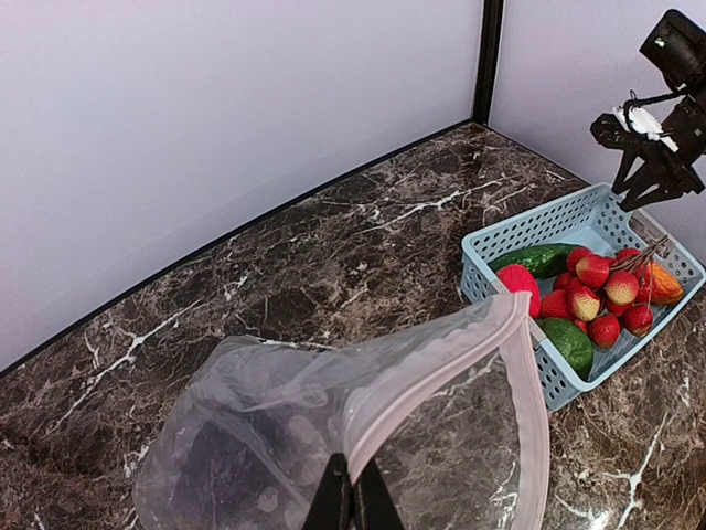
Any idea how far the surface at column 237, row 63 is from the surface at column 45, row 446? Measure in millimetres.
approx. 545 mm
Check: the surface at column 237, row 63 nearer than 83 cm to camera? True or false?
true
